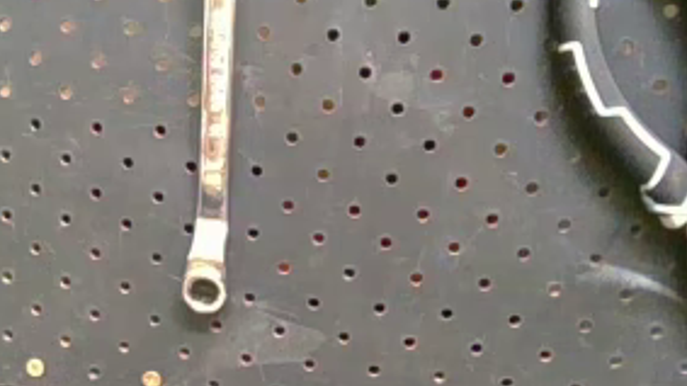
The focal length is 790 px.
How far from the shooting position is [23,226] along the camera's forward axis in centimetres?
31.4

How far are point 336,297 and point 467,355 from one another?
0.057 m

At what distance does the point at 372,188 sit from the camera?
0.313m

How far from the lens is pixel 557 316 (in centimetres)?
32.2

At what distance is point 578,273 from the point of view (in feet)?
1.045

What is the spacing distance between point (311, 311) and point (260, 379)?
3.8 centimetres

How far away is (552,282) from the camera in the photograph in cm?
31.9

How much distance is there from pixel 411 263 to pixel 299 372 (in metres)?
0.065

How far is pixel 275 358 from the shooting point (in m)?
0.326

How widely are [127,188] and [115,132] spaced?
0.91 inches

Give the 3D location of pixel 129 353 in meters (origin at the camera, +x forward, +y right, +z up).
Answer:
(0.325, -0.091, -0.069)

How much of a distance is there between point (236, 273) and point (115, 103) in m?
0.084

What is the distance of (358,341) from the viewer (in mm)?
324

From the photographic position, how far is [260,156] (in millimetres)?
310

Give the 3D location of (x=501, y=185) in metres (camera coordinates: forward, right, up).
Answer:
(0.312, 0.058, 0.002)

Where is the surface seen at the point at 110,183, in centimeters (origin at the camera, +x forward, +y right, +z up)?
(31.1, -9.5, 0.4)

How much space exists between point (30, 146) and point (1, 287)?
6.4 centimetres

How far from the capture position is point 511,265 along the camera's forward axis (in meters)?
0.318
